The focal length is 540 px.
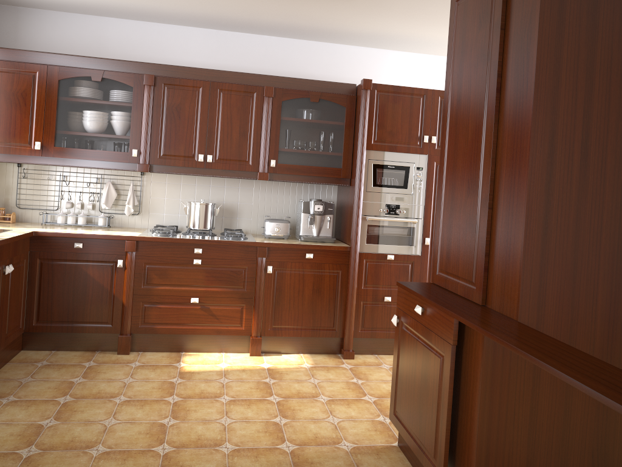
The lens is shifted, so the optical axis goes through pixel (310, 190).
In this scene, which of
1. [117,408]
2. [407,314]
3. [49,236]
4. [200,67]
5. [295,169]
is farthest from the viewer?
[200,67]

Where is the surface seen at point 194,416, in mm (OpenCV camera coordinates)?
(-601, 1168, 2775)

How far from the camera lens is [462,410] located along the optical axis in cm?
201

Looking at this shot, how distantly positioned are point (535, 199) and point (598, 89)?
1.53 ft

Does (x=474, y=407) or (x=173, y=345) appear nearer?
(x=474, y=407)

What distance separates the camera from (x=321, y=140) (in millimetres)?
4041

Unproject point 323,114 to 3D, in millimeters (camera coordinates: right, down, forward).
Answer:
(94, -575, 4040)

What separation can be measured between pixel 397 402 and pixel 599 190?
1.30 m

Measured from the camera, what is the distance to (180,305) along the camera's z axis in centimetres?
377

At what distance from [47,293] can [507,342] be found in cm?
310

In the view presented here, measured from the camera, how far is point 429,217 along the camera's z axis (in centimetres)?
407

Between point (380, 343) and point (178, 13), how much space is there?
9.48 ft

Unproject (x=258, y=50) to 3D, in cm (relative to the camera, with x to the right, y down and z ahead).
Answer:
(-43, -114, 440)

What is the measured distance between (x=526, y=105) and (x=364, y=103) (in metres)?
2.01

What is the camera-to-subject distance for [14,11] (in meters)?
4.08

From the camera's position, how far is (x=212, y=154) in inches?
154

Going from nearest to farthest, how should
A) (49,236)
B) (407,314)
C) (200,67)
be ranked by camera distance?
1. (407,314)
2. (49,236)
3. (200,67)

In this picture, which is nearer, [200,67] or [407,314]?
[407,314]

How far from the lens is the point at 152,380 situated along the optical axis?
10.6ft

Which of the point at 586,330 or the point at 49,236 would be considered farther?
the point at 49,236

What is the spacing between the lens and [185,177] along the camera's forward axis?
14.2 feet

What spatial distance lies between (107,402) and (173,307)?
0.94 m

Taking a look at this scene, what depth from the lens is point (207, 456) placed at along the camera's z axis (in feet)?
7.83
